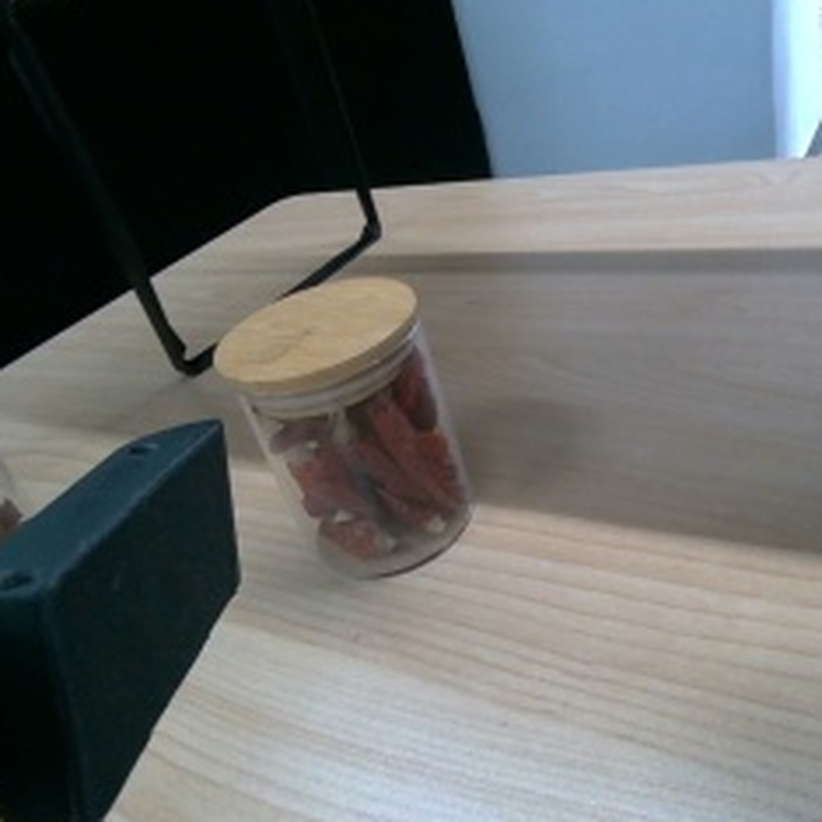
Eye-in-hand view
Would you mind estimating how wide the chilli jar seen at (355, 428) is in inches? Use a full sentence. A gripper closing on the chilli jar seen at (355, 428) needs an opening of about 2.4 in.
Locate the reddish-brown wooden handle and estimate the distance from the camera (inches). I can't see the reddish-brown wooden handle here.
